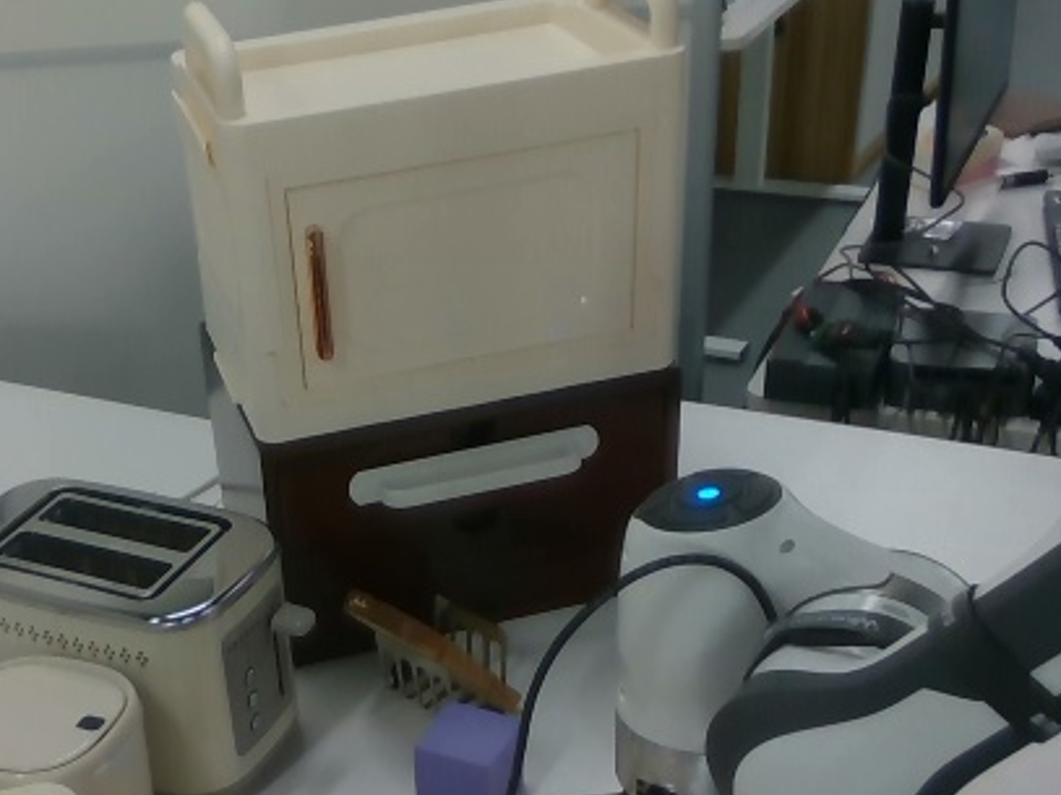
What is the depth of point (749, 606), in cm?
77.0
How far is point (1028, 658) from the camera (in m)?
0.626
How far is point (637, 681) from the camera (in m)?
0.822
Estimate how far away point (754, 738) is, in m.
0.697
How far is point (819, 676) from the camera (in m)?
0.697
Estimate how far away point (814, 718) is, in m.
0.680
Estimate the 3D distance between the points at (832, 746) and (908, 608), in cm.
10.2
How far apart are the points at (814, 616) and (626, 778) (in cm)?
16.0
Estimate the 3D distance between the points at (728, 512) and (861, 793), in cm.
15.3
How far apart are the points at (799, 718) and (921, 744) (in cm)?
5.1
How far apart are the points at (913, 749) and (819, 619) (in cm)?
9.7
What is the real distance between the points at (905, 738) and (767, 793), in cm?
6.5
